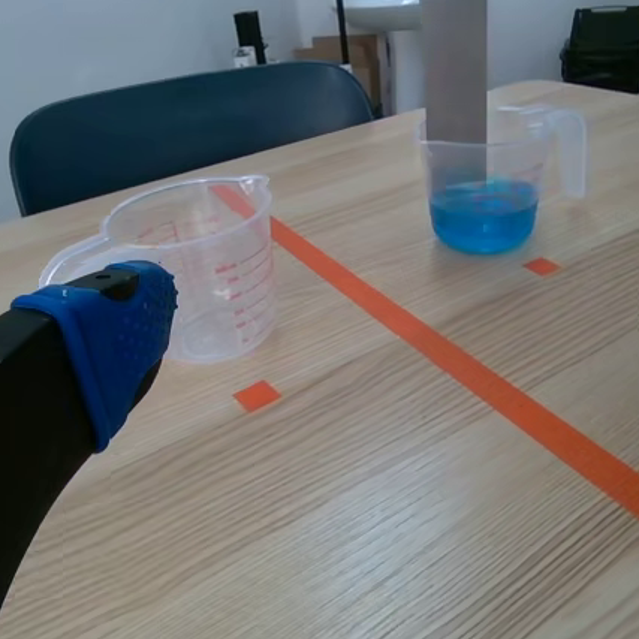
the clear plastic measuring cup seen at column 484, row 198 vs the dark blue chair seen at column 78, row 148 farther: The dark blue chair
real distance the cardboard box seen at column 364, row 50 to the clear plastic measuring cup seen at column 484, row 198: 98 inches
